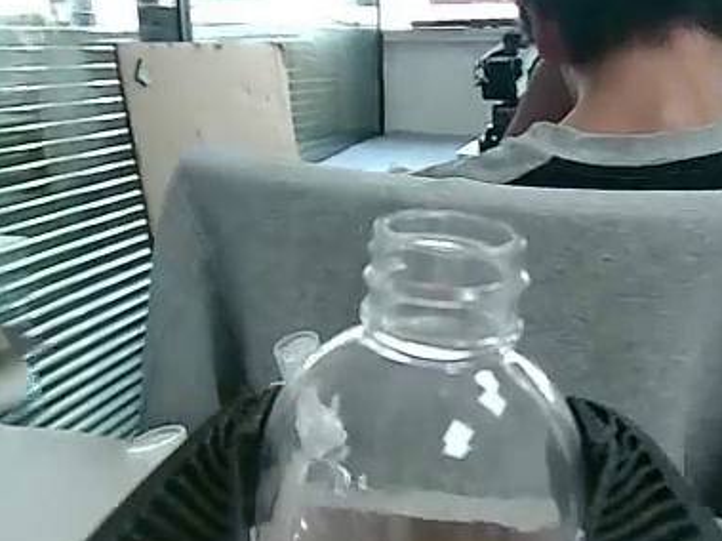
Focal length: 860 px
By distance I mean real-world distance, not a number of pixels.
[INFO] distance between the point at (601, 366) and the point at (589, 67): 9 inches
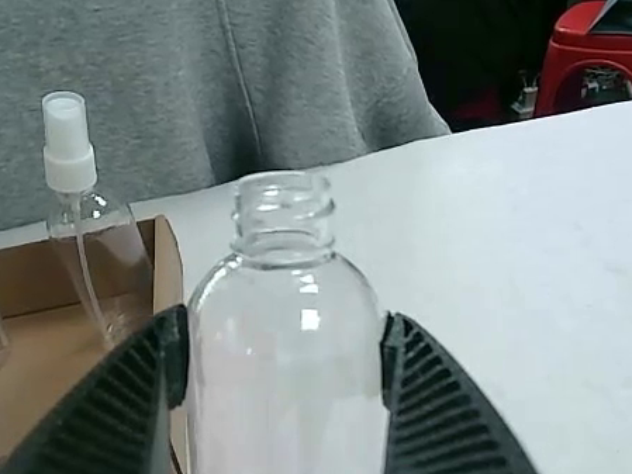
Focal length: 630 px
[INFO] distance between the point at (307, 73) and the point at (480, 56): 43 inches
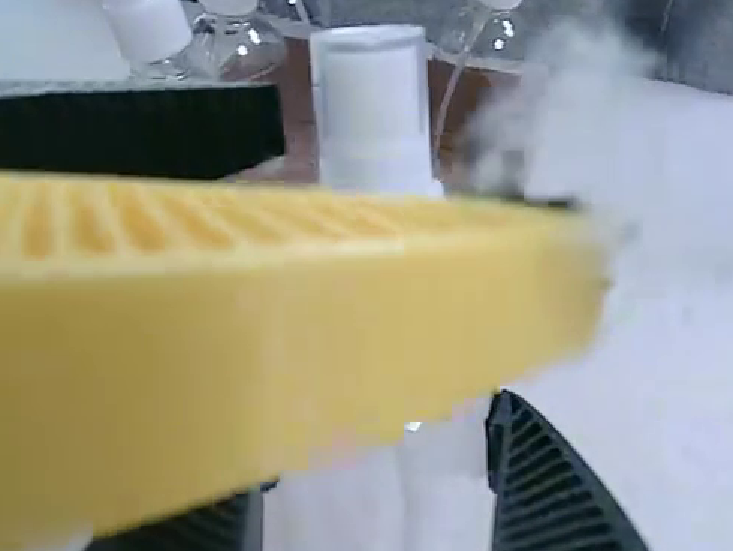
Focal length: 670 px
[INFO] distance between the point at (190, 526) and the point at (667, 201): 13 inches
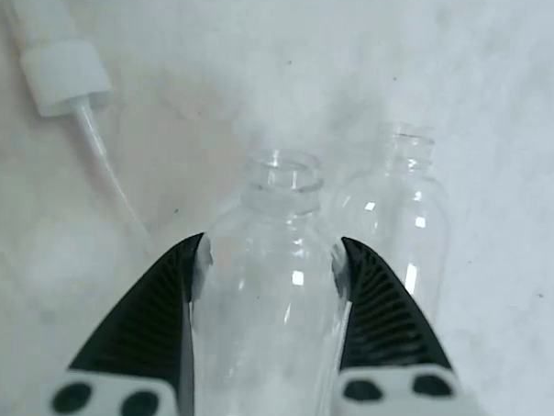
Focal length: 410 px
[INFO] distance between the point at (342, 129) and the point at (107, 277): 4 inches
